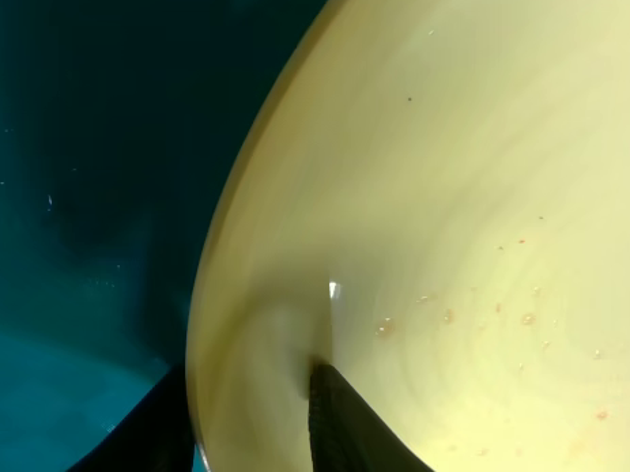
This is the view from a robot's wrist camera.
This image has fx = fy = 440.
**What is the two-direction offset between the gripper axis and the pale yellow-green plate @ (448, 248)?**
4.0 centimetres to the right / 2.9 centimetres up.

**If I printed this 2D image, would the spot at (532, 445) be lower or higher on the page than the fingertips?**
Lower.

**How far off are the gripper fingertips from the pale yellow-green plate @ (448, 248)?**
About 5.0 centimetres.

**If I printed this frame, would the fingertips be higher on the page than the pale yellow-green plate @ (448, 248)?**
No.

